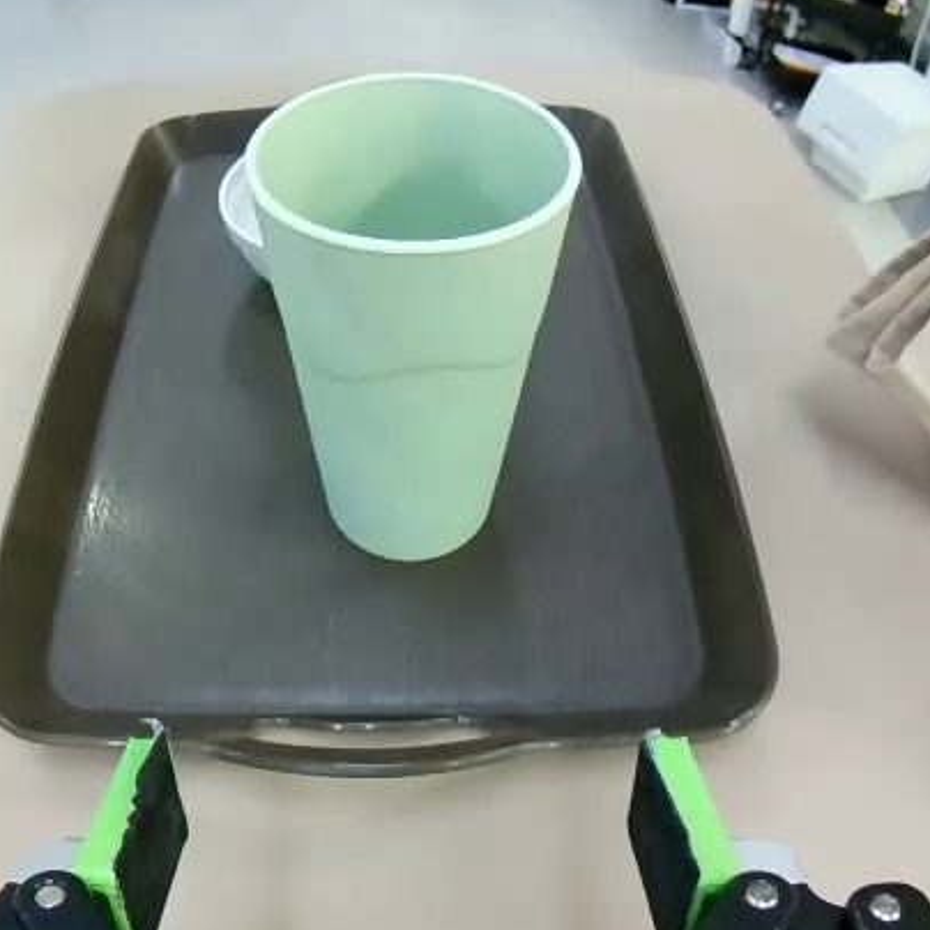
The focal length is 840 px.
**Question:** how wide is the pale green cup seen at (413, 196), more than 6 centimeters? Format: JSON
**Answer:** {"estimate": true}

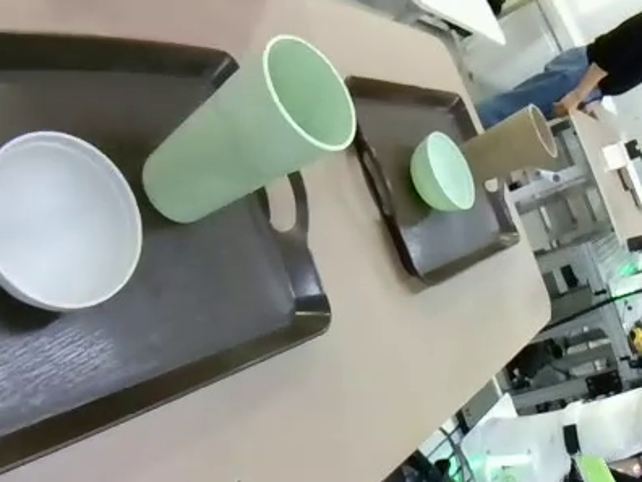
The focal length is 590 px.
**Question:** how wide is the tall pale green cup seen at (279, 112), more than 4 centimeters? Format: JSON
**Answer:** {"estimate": true}

